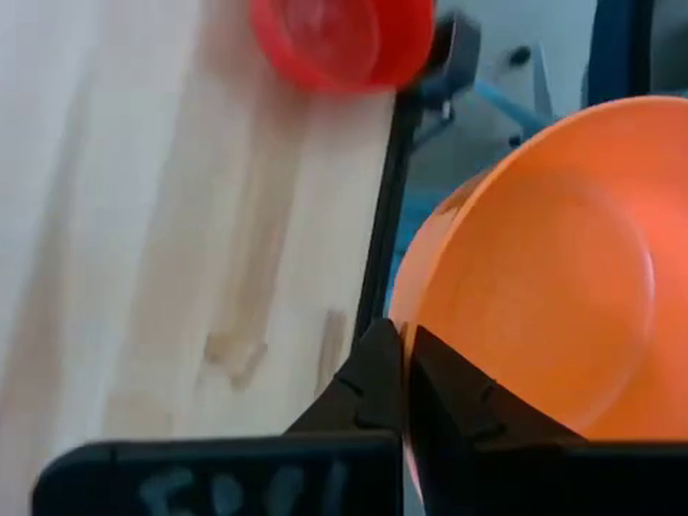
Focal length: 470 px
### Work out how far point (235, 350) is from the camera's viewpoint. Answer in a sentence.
Point (235, 350) lies at roughly 27.8 centimetres from the camera.

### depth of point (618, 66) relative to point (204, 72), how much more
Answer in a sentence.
The extra depth of point (618, 66) over point (204, 72) is 72.1 centimetres.

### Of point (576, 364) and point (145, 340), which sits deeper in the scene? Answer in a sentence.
For point (576, 364) versus point (145, 340), the deeper object is point (145, 340).

